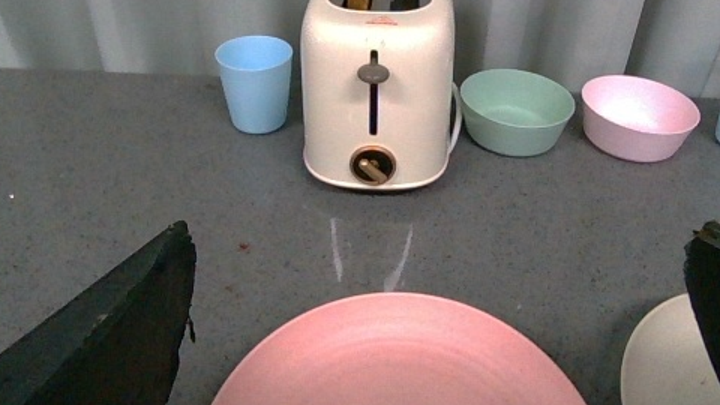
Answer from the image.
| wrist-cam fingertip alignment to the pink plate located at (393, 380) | Left: 0.1 inches, down: 10.8 inches. |
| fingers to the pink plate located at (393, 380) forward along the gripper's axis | 6.9 inches. |
